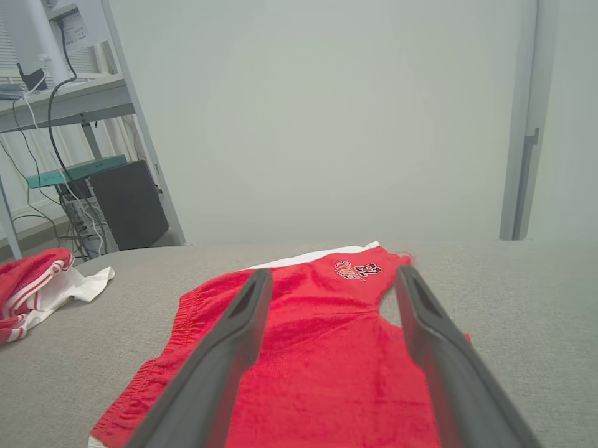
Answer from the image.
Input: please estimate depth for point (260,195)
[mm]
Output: 895 millimeters
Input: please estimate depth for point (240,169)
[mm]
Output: 888 millimeters
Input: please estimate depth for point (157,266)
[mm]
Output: 555 millimeters
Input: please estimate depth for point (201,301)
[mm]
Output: 351 millimeters
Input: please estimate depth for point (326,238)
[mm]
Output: 872 millimeters
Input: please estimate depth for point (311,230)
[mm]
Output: 885 millimeters
